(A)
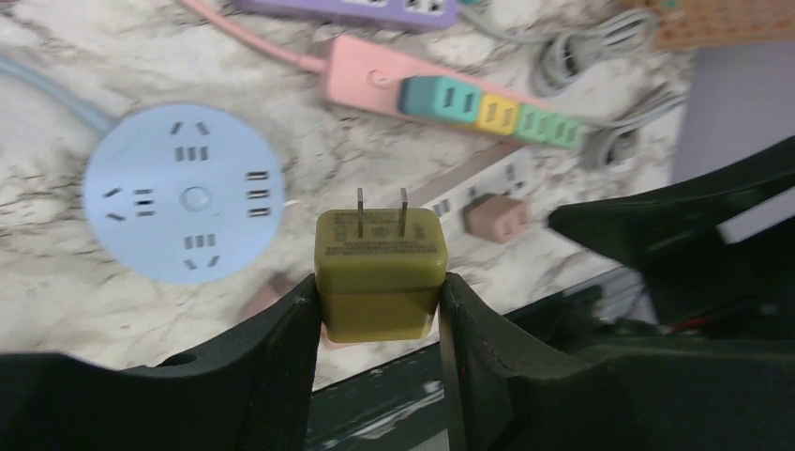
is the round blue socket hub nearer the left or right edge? left
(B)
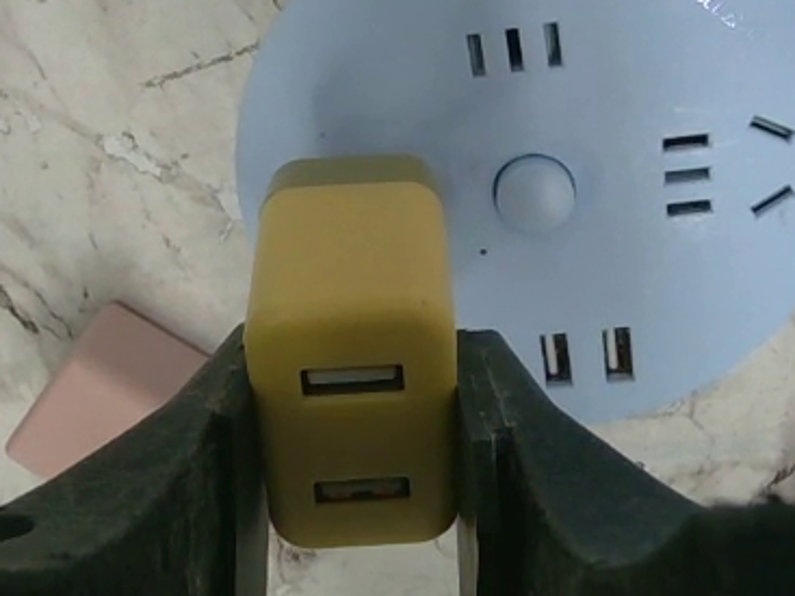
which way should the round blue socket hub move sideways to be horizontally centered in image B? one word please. left
